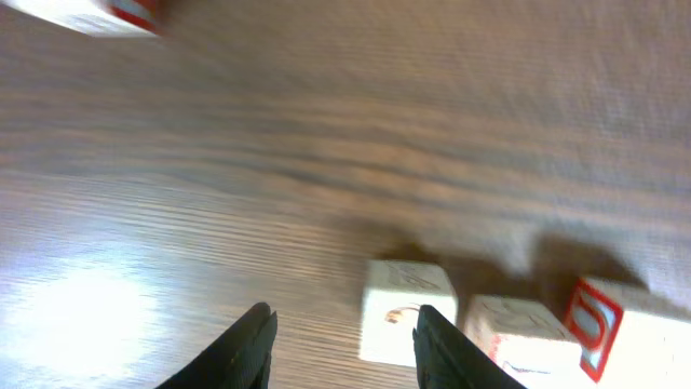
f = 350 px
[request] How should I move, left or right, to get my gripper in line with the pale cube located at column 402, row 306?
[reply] Right, judging by the image.
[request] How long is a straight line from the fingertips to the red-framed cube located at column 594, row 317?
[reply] Close to 10.2 centimetres.
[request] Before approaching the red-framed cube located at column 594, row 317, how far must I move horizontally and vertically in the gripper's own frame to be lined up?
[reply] Move 9.5 centimetres right and 2.6 centimetres down.
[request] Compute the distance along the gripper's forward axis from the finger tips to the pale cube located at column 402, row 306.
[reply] Approximately 2.5 centimetres.
